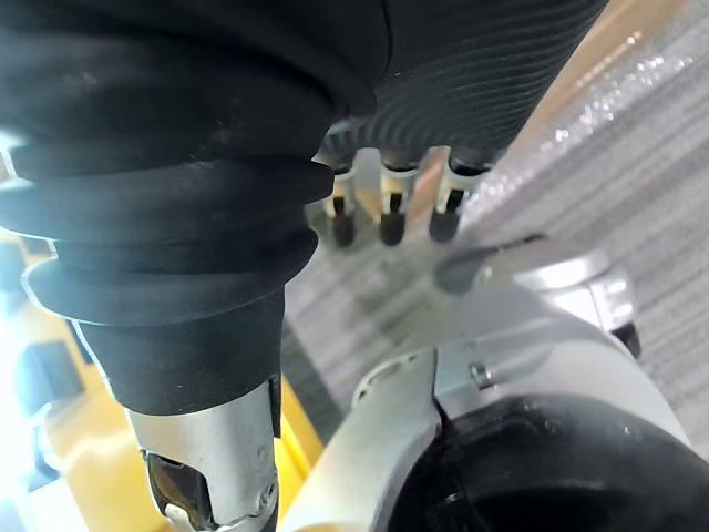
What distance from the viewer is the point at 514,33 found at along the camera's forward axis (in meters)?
0.066

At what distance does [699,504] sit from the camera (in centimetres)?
6.9

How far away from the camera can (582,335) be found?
0.114 m

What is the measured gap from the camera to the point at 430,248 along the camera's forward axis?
1.914ft

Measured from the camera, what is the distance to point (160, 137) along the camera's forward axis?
0.158 ft

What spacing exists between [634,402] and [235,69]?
12.0 centimetres

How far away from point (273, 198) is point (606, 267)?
0.254 m

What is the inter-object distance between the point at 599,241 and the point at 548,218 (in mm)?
77

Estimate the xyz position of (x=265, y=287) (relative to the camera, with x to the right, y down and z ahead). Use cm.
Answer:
(-1.6, 0.2, 6.6)

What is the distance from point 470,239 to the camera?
0.562 meters

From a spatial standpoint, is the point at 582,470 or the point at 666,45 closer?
the point at 582,470

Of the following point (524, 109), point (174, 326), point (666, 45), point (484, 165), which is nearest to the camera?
point (174, 326)

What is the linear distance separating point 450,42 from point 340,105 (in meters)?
0.025

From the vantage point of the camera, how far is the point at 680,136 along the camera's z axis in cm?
46.3

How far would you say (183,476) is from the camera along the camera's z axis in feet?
0.260

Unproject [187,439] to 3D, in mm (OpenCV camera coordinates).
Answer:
(-36, 36, 76)

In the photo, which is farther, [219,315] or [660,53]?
[660,53]

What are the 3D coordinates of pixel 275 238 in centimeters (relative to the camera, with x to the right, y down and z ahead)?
(-1.4, -0.8, 6.7)

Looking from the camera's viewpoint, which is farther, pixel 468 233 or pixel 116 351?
pixel 468 233

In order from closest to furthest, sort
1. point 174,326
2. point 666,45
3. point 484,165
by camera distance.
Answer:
point 174,326 → point 484,165 → point 666,45

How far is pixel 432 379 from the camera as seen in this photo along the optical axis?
11.3 centimetres

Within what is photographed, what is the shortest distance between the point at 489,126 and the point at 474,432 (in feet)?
0.288

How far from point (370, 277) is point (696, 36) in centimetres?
58.4
